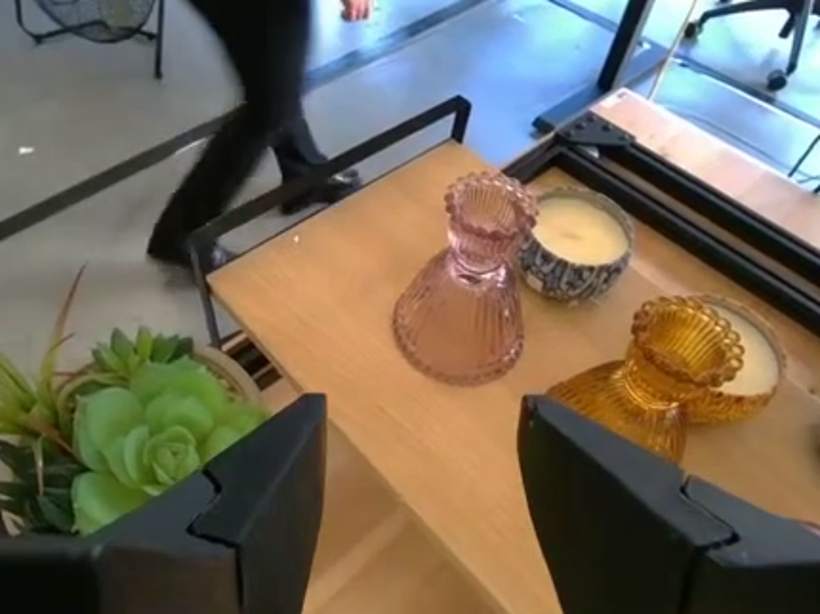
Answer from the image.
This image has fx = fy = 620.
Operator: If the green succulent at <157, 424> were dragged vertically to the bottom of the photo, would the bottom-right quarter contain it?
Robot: No.
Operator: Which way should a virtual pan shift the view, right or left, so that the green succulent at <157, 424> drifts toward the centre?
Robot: Left.
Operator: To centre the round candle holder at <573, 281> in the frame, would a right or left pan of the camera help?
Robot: Right.
